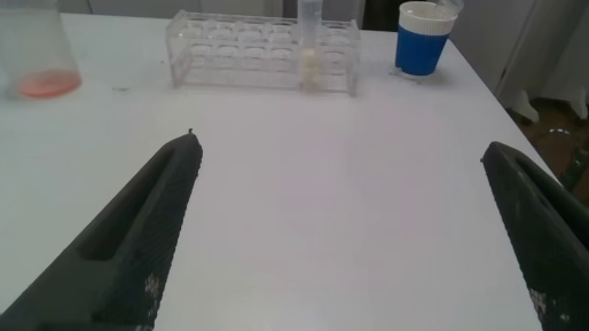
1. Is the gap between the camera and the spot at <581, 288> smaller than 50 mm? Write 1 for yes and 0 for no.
0
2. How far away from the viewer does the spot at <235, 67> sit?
484 mm.
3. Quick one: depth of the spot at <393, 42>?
632 mm.
